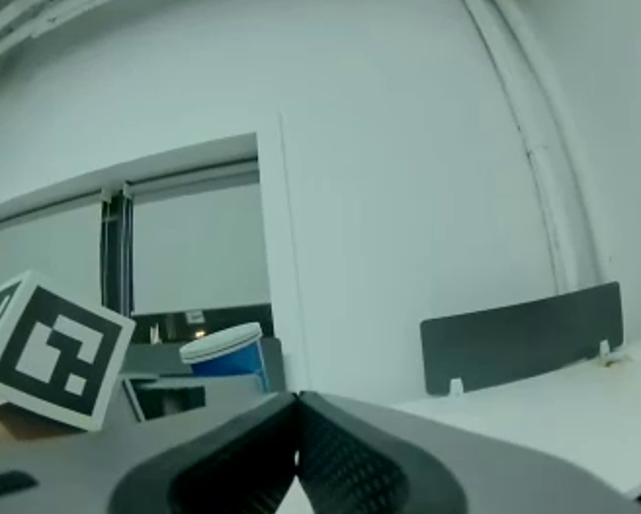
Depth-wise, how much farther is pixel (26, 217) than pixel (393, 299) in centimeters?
27.3
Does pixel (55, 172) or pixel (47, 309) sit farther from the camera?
pixel (55, 172)
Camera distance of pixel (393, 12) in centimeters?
116.5
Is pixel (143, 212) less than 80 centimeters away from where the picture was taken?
Nope
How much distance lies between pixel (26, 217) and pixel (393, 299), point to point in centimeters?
196.9
